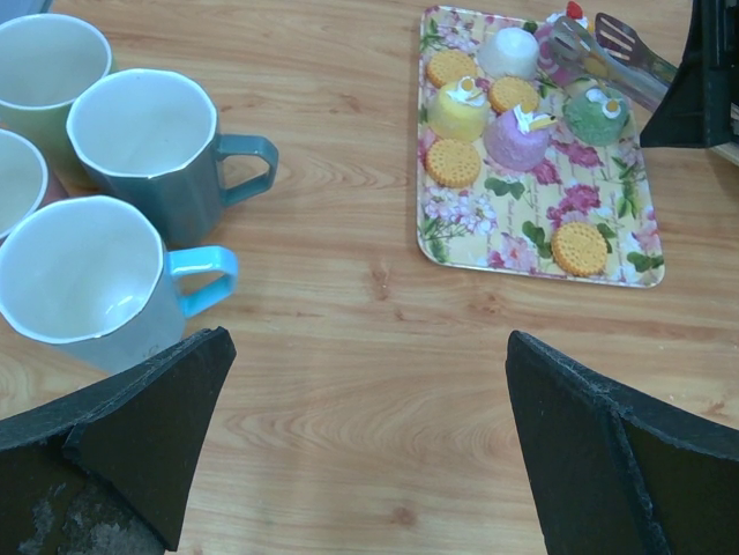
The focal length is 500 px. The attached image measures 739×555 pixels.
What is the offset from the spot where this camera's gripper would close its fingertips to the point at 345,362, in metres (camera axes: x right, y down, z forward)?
(-0.015, 0.043, 0.216)

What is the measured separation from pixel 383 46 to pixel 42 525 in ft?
1.679

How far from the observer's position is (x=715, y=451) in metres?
0.065

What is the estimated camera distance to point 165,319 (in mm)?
289

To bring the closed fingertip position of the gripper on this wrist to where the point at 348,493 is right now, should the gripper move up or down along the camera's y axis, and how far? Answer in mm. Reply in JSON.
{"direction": "down", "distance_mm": 124}

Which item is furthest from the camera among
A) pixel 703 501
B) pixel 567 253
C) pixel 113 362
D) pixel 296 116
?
pixel 296 116

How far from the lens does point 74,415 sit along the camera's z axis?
8.2 centimetres

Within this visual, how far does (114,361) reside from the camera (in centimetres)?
28.4

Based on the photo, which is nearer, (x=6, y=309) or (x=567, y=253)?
(x=6, y=309)

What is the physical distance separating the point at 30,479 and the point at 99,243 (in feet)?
0.867

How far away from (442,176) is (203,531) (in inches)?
12.58

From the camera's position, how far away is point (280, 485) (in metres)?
0.325

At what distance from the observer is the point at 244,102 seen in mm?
448

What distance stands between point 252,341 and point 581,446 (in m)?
0.293

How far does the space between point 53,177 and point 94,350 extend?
111mm

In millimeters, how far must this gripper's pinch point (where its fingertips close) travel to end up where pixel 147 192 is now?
205

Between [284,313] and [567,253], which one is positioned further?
[567,253]

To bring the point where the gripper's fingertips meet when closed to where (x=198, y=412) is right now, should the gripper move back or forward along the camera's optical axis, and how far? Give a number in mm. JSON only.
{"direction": "back", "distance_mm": 22}

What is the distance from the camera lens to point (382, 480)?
0.335 meters

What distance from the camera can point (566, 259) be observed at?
1.343 ft

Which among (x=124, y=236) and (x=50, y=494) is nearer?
(x=50, y=494)

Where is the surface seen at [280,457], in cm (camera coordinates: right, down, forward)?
(-6.0, 12.0, 33.2)

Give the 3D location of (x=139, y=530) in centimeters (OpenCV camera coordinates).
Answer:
(-4.4, 4.8, 9.4)

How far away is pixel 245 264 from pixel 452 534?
24.2 cm

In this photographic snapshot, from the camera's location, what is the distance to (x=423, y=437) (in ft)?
1.149

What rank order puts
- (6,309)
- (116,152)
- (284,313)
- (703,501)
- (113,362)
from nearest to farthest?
(703,501) < (6,309) < (113,362) < (116,152) < (284,313)

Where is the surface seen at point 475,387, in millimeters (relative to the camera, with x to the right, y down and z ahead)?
(79, 82, 370)
